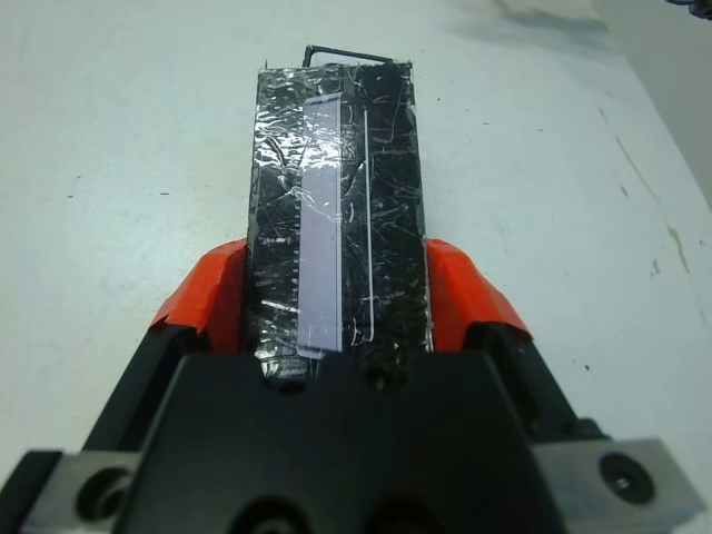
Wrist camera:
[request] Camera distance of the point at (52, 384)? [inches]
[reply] 4.3 inches
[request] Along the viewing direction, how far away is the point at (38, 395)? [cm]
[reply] 10.8 centimeters
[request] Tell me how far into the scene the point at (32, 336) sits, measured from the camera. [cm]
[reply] 11.7 centimeters
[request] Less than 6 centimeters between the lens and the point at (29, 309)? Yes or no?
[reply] no
